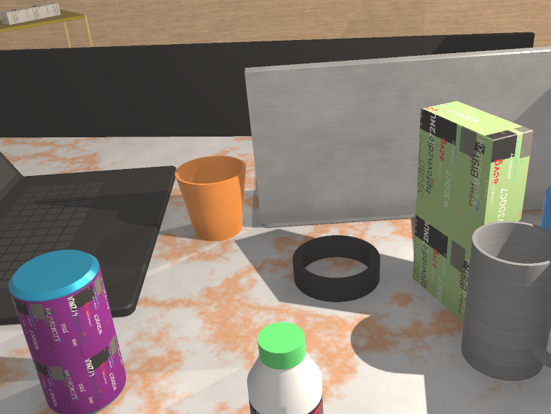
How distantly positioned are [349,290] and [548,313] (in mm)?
187

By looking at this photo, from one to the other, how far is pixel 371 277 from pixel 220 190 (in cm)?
19.9

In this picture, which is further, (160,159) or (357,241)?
(160,159)

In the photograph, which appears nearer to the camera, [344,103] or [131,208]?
[344,103]

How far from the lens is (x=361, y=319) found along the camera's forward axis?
55.7 centimetres

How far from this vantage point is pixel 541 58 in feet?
1.870

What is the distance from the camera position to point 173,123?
4.261 ft

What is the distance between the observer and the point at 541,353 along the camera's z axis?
45.8cm

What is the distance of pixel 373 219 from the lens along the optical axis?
0.722 m

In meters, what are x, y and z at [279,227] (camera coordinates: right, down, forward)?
(0.006, 0.025, 0.727)

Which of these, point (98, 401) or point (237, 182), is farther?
point (237, 182)

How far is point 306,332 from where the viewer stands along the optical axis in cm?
54.6

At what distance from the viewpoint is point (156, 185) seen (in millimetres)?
833

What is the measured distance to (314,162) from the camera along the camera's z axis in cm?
65.4

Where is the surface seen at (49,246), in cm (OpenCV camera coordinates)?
(-26.9, 4.7, 69.6)

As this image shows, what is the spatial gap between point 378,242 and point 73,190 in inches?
17.47

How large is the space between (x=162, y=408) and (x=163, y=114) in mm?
911
